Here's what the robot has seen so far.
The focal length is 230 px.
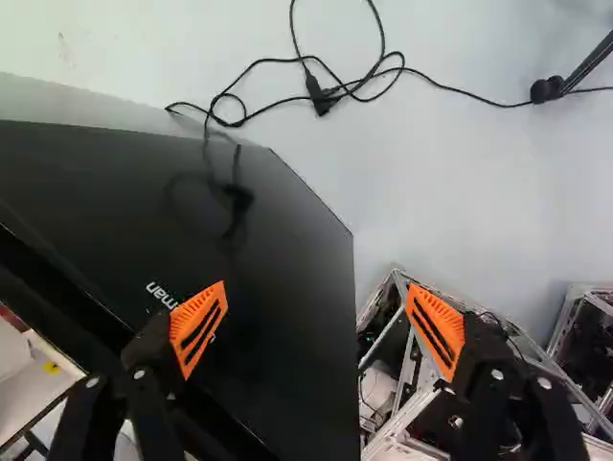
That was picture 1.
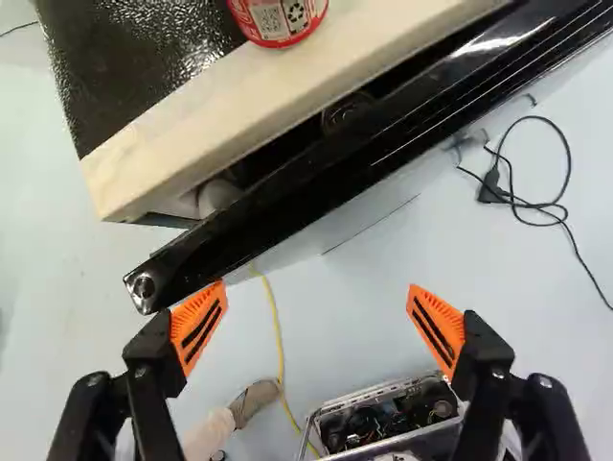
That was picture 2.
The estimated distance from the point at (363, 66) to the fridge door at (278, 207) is 10.1cm.
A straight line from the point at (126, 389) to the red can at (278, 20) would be 19.7cm long.
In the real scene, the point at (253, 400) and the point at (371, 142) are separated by 103.0cm, point to point.
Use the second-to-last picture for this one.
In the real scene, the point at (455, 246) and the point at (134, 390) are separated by 100.0cm, point to point.
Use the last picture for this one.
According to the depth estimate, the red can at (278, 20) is 11.8cm from the camera.
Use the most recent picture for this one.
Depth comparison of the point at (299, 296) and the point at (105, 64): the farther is the point at (299, 296).
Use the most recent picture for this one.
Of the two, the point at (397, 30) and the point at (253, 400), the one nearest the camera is the point at (397, 30).
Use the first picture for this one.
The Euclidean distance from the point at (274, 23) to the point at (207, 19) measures 23.6cm.
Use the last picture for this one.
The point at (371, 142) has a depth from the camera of 14.3cm.
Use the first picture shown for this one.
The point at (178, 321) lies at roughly 13.1cm from the camera.
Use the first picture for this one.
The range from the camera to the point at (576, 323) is 83.4cm.
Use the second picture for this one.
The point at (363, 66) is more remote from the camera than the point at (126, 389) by 3.5cm.
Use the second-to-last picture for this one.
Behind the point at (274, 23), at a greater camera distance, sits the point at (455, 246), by 15.1cm.
